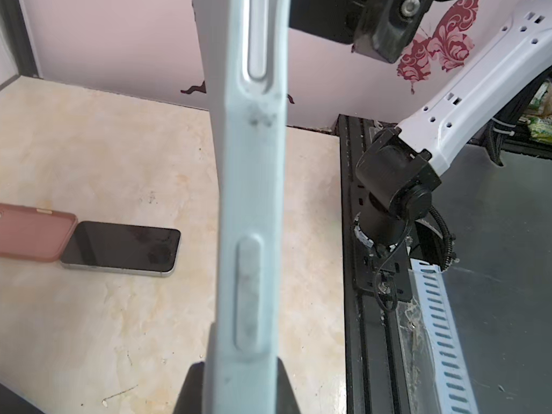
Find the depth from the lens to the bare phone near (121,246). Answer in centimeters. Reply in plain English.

The distance between the lens and the bare phone near (121,246) is 46.1 centimeters.

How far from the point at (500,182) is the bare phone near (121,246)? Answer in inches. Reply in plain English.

The straight-line distance between the bare phone near (121,246) and the point at (500,182) is 25.7 inches.

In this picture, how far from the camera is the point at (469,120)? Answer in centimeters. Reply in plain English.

Measured from the camera, the point at (469,120) is 42.1 centimeters away.

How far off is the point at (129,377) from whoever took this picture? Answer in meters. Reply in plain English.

The estimated depth of the point at (129,377) from the camera is 0.364 meters.

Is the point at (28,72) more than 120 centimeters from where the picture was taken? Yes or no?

No

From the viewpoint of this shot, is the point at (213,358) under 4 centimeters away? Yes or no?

No

